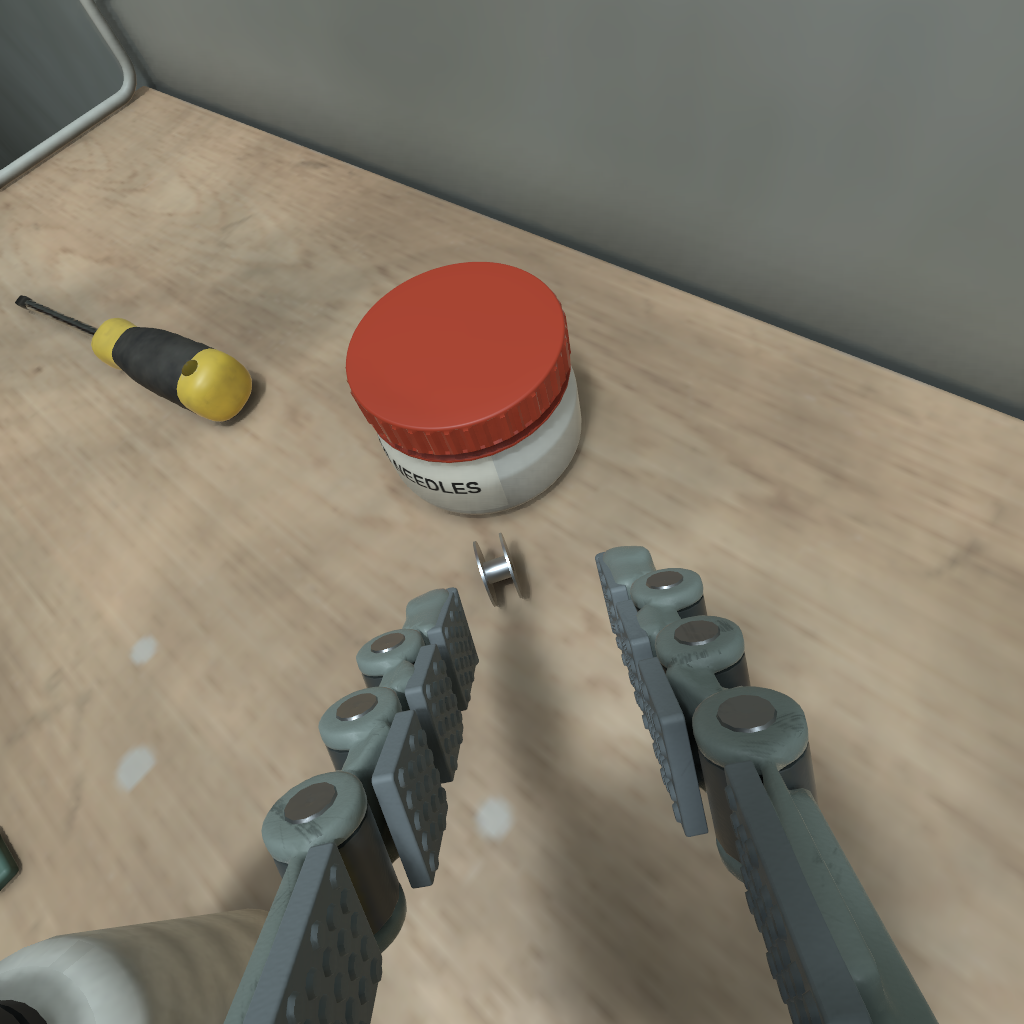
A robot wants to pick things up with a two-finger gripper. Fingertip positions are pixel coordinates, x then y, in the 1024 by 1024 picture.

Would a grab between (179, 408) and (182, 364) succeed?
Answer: No

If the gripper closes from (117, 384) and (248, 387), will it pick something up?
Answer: No

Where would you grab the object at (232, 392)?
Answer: [[140, 415], [207, 343]]

